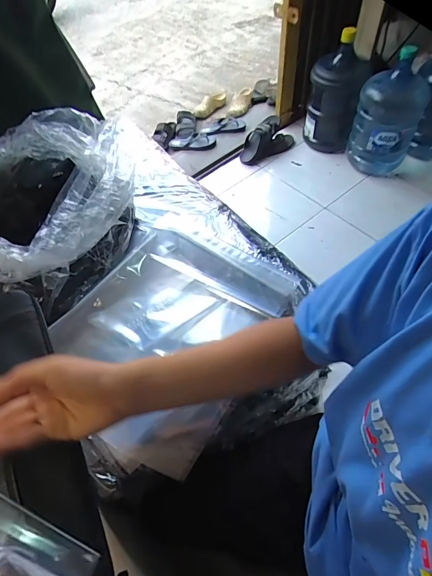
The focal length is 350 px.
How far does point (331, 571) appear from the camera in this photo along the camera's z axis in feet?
1.32

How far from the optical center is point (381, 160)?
1.54 meters

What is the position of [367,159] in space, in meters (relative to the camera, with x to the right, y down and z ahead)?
(0.672, -0.573, 1.570)

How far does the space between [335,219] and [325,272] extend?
26.7 cm

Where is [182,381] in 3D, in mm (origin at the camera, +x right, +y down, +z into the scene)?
(-34, 95, 358)

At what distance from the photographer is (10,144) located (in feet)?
2.48

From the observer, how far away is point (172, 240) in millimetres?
732

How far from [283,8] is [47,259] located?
4.242ft

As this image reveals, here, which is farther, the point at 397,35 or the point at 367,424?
the point at 397,35

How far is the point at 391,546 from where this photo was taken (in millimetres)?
276

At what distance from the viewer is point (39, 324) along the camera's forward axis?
1.435 feet

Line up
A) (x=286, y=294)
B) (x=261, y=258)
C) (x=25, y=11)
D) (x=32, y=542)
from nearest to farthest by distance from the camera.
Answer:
1. (x=32, y=542)
2. (x=286, y=294)
3. (x=261, y=258)
4. (x=25, y=11)

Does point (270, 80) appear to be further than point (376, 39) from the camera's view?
Yes

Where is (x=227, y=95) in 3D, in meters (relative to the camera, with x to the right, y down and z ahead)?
(0.070, -1.152, 2.115)

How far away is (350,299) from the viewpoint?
1.085ft

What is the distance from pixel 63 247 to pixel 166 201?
0.30m

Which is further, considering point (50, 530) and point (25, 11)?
point (25, 11)

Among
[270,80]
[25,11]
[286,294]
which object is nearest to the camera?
[286,294]

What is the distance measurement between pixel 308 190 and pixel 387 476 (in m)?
1.50

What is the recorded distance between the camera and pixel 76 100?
1017 mm

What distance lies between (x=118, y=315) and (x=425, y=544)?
514 millimetres

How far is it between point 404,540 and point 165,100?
2.64 metres

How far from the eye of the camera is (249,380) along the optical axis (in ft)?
1.26
